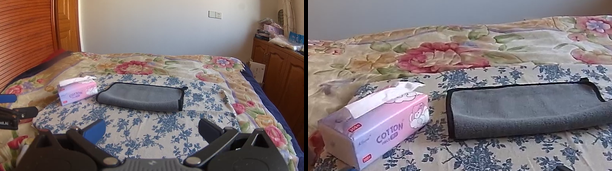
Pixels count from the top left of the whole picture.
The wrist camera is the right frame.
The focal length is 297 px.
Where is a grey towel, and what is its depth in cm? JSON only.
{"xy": [531, 110], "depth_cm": 49.9}
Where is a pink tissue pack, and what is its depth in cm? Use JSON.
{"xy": [374, 125], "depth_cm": 38.7}
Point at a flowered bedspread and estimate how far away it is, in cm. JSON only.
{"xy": [434, 51], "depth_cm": 90.8}
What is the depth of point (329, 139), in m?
0.397
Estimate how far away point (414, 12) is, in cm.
176.3
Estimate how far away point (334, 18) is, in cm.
173.5
